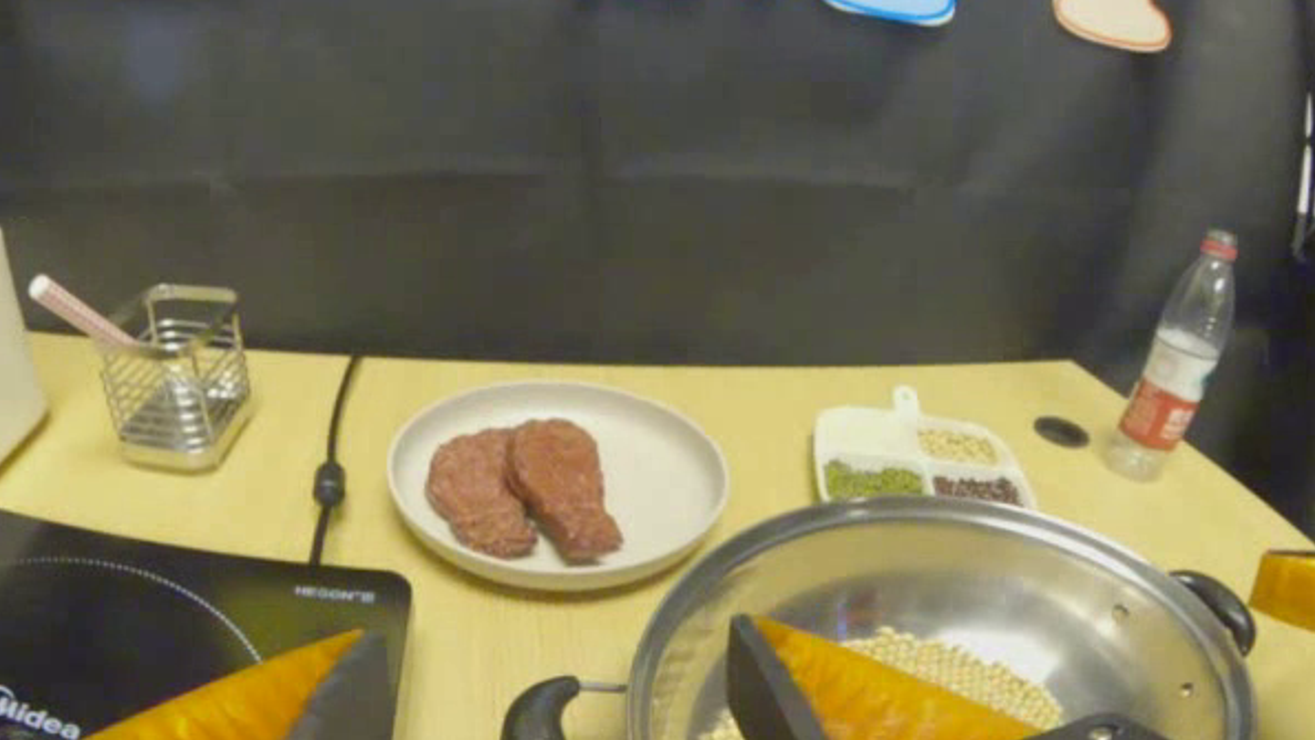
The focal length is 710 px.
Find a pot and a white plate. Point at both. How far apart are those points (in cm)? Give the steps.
Pot: at (991, 577), depth ≈ 29.4 cm
White plate: at (666, 478), depth ≈ 44.8 cm
Difference across the image ≈ 15.9 cm
Depth difference = 44.8 - 29.4 = 15.4 cm
Straight-line distance = √(difference across the image² + depth difference²) = √(15.9² + 15.4²) = 22.1 cm
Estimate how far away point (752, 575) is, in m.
0.286
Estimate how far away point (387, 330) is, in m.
0.639
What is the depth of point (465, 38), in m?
0.556
